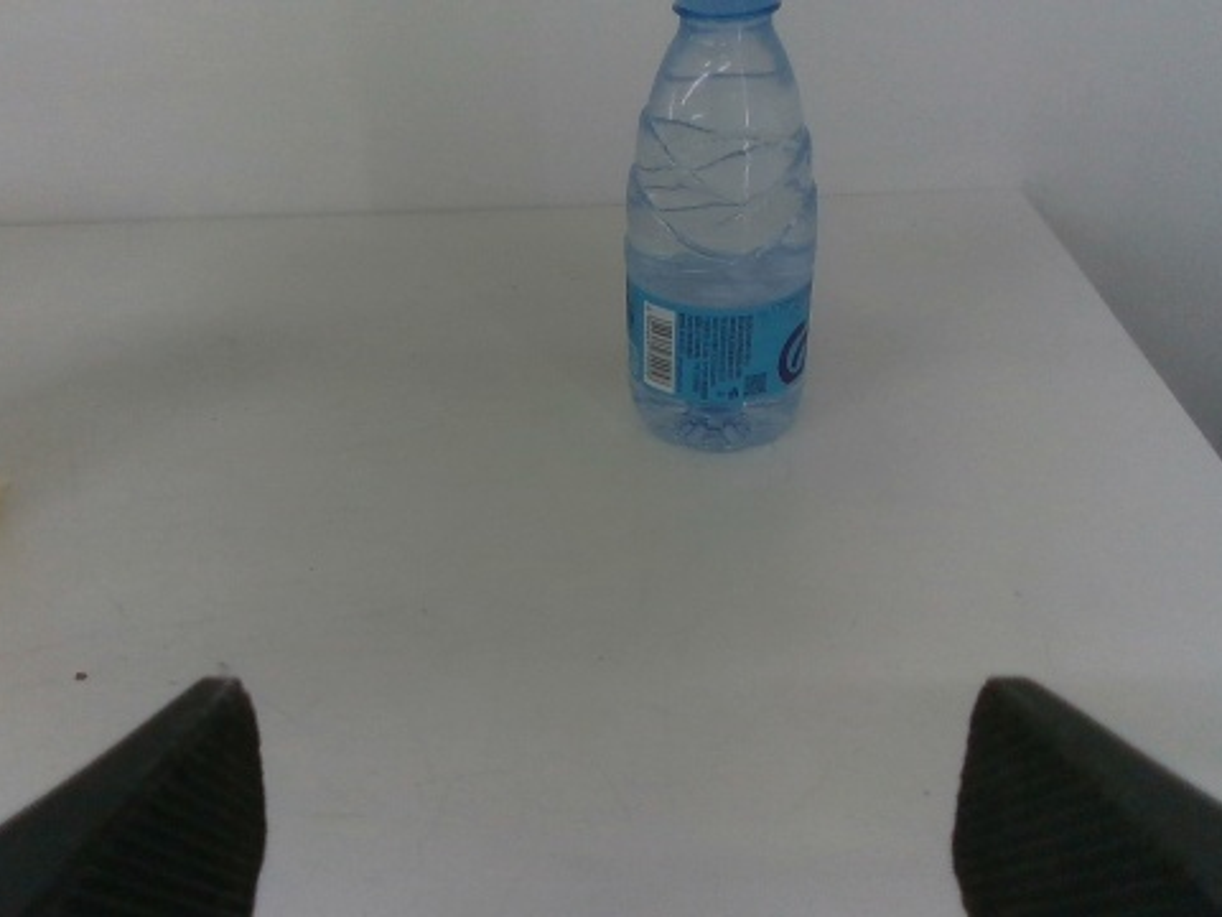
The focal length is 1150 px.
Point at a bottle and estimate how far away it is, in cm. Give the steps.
Pixel: (721, 187)
Endpoints: (627, 225), (815, 225)
Size in pixels = 815 − 627 = 188 px
Real size ≈ 6.2 cm
Depth = focal length × real size / size in pixels = 1150 × 6.2 / 188 = 37.9 cm
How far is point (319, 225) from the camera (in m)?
0.606
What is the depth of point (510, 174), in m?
0.616
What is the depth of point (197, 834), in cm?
9.9
